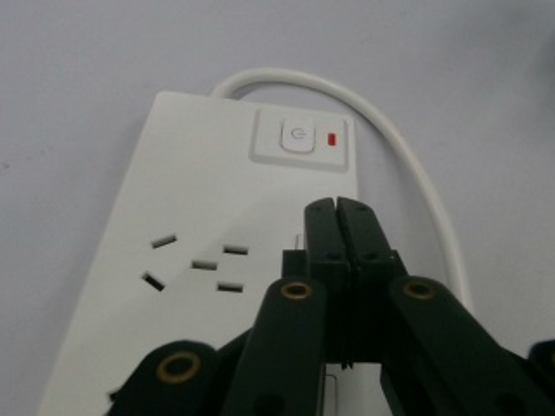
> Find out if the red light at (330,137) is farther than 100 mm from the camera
Yes
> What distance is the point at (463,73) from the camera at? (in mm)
223 mm
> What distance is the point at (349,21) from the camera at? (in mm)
240 mm
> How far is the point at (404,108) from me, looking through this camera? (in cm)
20.2 cm
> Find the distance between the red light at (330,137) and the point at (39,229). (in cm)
11.8 cm
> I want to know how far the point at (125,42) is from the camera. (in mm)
209 mm
